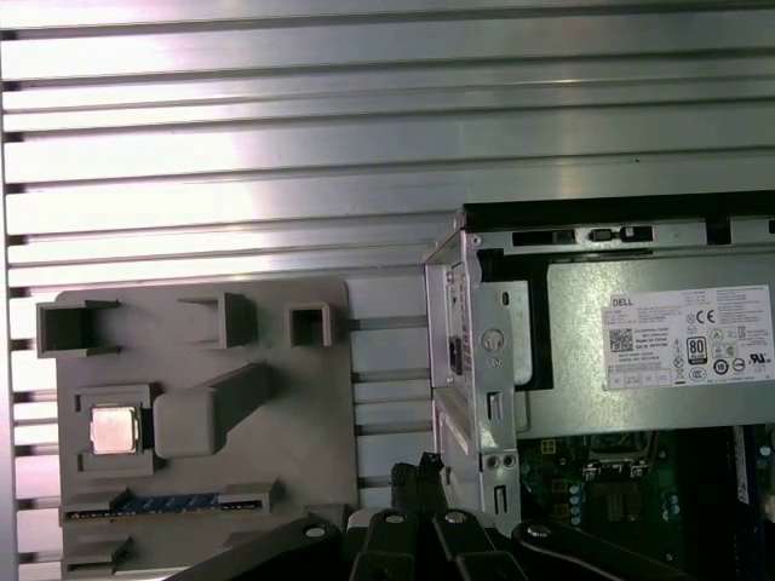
1. What width must the gripper clear to close on the cpu?
3.4 cm
2. depth from camera for the blue-green memory stick
34.4 cm
